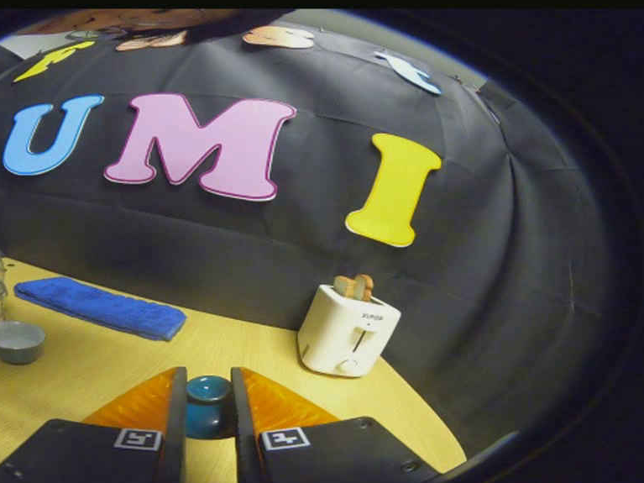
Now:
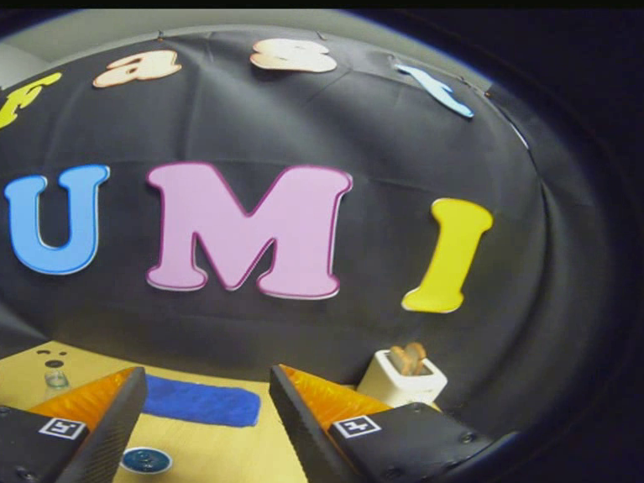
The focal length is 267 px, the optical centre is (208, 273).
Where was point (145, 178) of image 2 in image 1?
[129, 102]
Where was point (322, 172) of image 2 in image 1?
[270, 104]
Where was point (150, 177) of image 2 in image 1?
[132, 101]
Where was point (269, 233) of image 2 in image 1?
[216, 140]
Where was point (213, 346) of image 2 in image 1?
[150, 246]
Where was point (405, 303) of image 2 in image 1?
[349, 224]
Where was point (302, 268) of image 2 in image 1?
[241, 171]
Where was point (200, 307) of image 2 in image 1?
[146, 205]
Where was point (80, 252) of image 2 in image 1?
[56, 155]
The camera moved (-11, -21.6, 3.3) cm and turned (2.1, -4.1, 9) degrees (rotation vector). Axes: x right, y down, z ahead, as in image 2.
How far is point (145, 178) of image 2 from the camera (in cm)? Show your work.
In image 1: (129, 102)
Lens distortion: too large to triangulate
Depth ~ 55.2 cm
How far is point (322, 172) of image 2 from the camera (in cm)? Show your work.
In image 1: (270, 104)
Lens distortion: too large to triangulate
Depth ~ 46.7 cm
